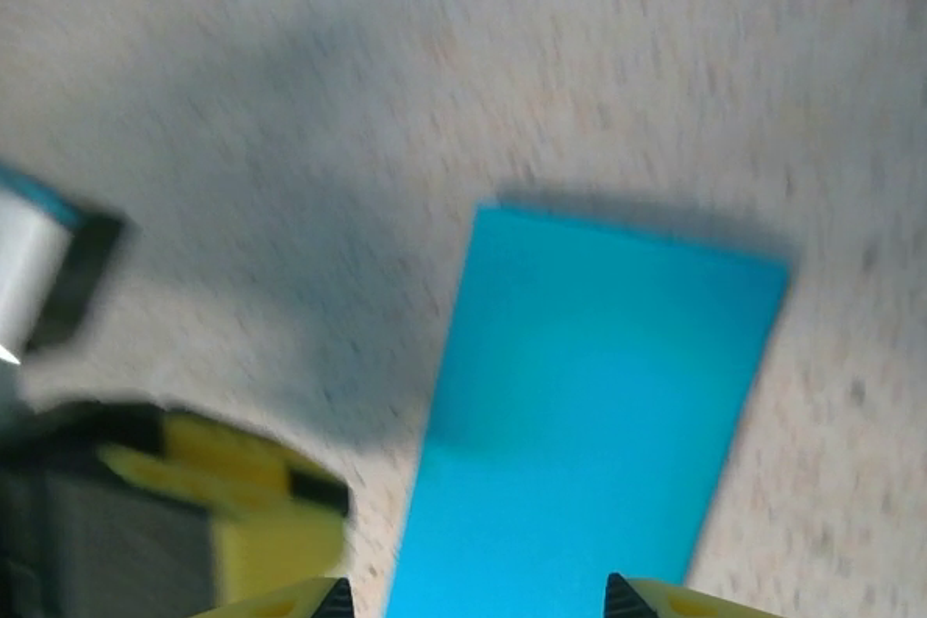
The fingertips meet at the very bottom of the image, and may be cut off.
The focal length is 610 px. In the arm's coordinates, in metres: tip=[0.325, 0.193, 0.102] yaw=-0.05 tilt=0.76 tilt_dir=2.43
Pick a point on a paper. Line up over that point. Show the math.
Paper: at (592, 468)
Where the gripper would land: (684, 499)
Gap right in the image ≈ -0.027 m
Gap up in the image ≈ 0.007 m
Image right, in the arm's axes = (cos(yaw), sin(yaw)) = (cos(-0.05), sin(-0.05)) = (0.999, -0.050)
Image up, in the arm's axes = (-sin(yaw), cos(yaw)) = (0.050, 0.999)
Move = gap right * image right + gap up * image up = -0.027 * (0.999, -0.050) + 0.007 * (0.050, 0.999) = (-0.027, 0.008) m
Goal = tip + move = (0.325, 0.193) + (-0.027, 0.008) = (0.298, 0.201) m
Length of the move = sqrt((-0.027)^2 + 0.008^2) = 0.028 m
Lined up before moving (within 0.02 m)? 0.028 >= 0.02, so no
